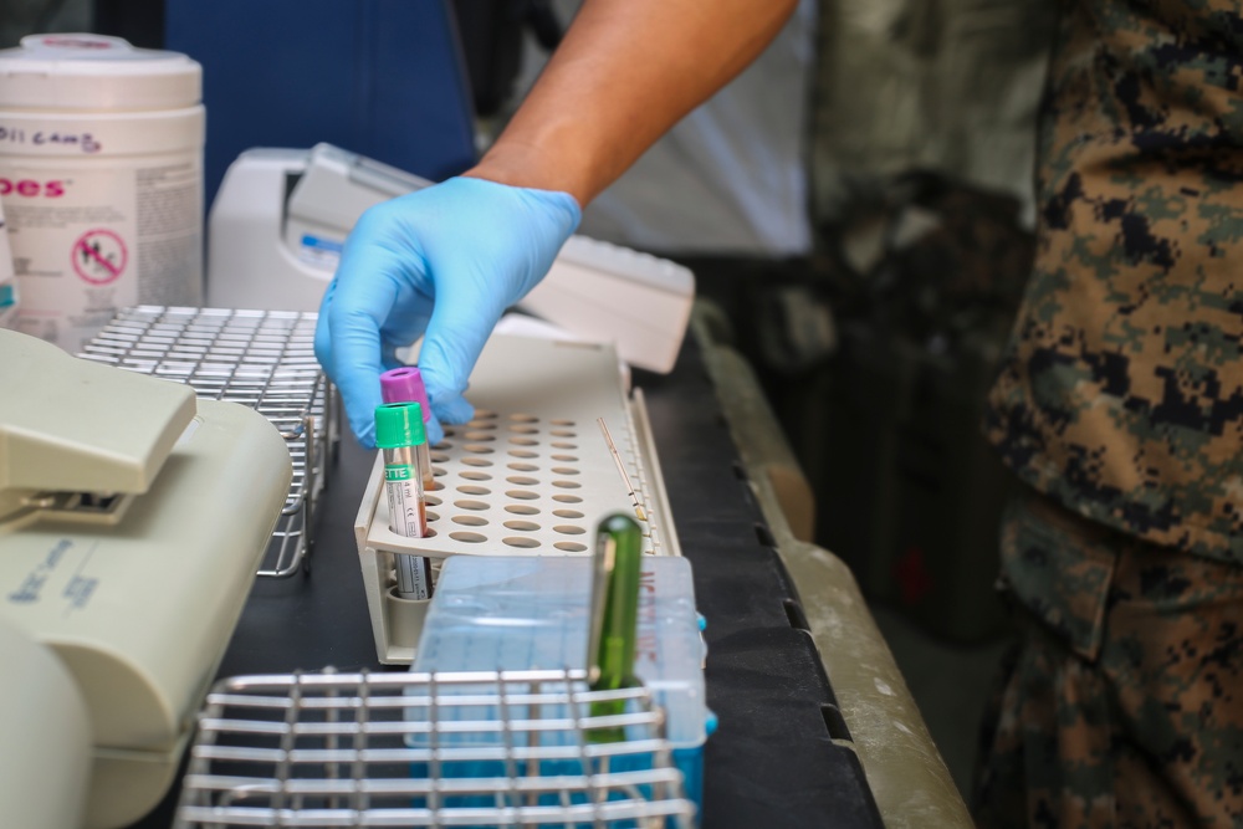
<question>Quick check: width of the blue plastic container, in centimeters? Leave out the unit.</question>
<answer>9.7</answer>
<question>How much distance separates the camera from the purple-capped test tube at (410, 393), in centimeters? Leave out the unit.</question>
<answer>72.2</answer>
<question>Tell me how wide the blue nitrile glove is. [centimeters] Leave out the unit.</question>
<answer>8.0</answer>
<question>Exceeds 3.5 cm in width: the purple-capped test tube at (410, 393)?</question>
<answer>No</answer>
<question>How long is the white medical device at (333, 193) from one end to the other, in centimeters? Leave out the unit.</question>
<answer>27.9</answer>
<question>Between the metal wire basket at (250, 380) and the blue plastic container, what's closest to the camera?</question>
<answer>blue plastic container</answer>
<question>Which of these is closer to the viewer: the white medical device at (333, 193) or the blue nitrile glove?</question>
<answer>blue nitrile glove</answer>
